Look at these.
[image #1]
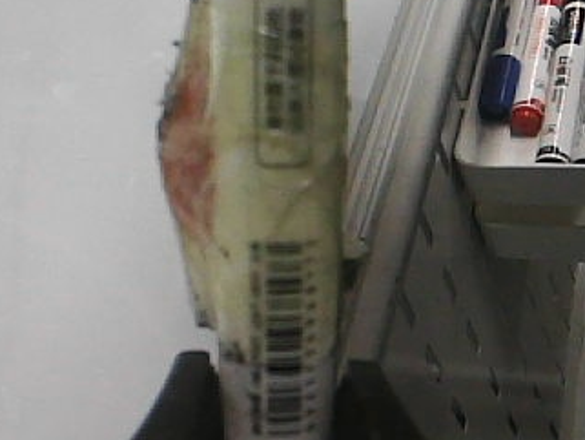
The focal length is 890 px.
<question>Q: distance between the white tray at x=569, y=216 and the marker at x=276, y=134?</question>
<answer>36.4 centimetres</answer>
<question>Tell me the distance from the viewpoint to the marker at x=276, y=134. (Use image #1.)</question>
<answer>7.7 centimetres</answer>
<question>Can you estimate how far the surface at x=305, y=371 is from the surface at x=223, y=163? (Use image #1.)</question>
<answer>2.3 centimetres</answer>
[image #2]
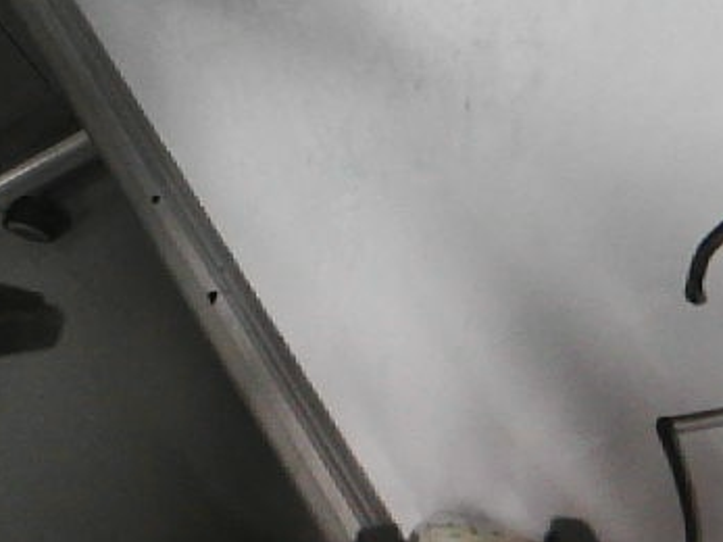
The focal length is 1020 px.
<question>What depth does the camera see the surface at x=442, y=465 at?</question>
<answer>21.8 centimetres</answer>
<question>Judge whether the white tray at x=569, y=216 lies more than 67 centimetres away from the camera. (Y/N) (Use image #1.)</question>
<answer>N</answer>
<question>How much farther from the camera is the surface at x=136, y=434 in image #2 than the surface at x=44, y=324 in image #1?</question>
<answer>86.9 centimetres</answer>
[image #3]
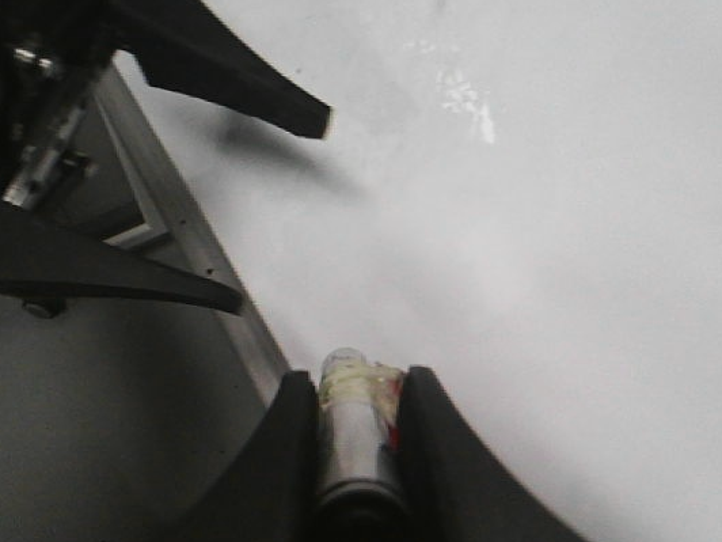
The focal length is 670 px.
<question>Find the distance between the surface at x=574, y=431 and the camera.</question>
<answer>21.1 centimetres</answer>
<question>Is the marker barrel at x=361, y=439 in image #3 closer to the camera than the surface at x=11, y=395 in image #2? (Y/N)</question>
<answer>Y</answer>
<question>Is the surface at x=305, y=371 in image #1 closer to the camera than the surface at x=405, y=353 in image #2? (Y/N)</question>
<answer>Y</answer>
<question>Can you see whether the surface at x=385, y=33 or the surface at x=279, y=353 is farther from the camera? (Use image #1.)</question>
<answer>the surface at x=385, y=33</answer>
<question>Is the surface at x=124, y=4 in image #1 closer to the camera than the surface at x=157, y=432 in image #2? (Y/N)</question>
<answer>Y</answer>
